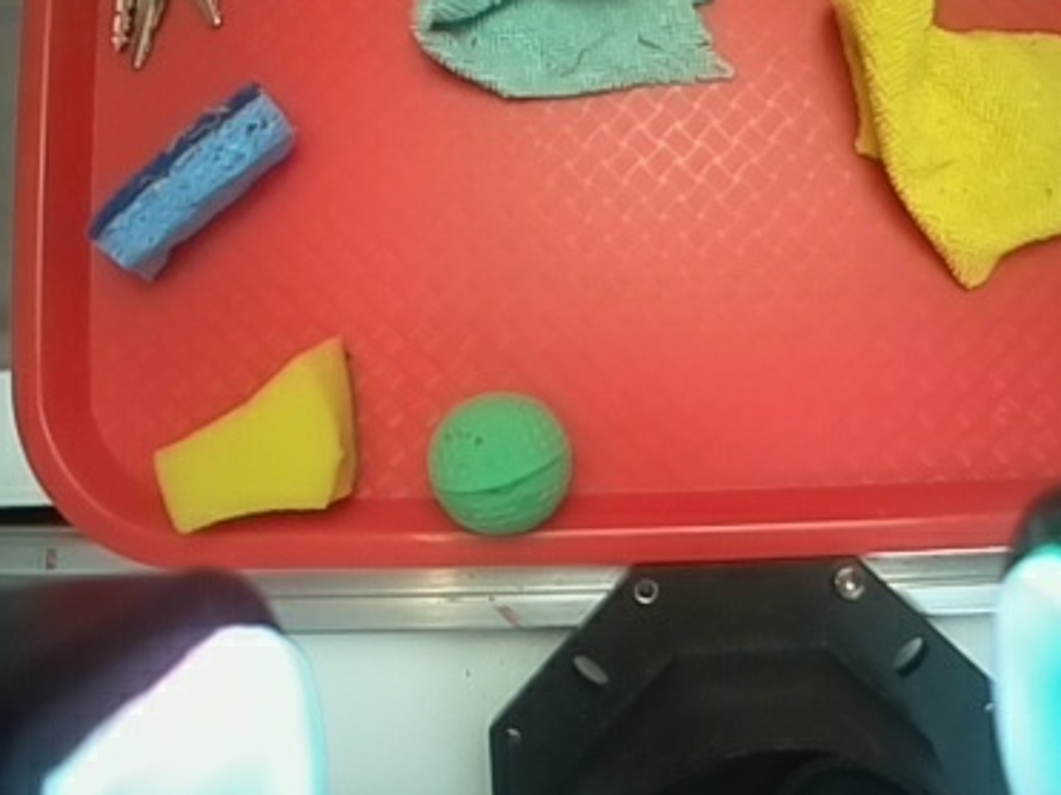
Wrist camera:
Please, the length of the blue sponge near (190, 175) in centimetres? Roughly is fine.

7

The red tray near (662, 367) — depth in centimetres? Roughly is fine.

29

